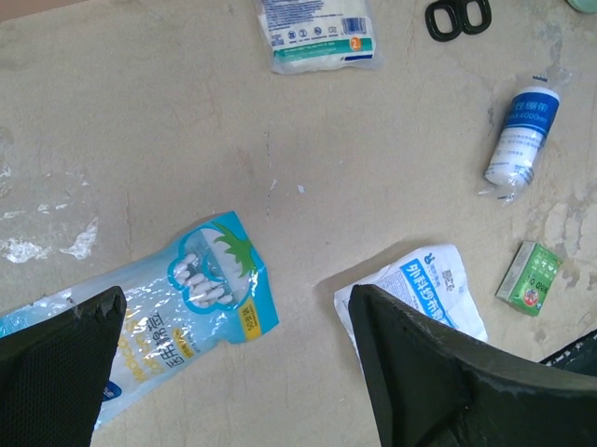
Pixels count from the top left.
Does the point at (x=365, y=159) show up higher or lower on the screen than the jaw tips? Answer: Higher.
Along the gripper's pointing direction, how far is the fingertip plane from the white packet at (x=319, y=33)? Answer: 0.212 m.
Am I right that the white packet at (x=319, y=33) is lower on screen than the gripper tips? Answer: No.
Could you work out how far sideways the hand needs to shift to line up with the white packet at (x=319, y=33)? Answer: Right: 0.046 m.
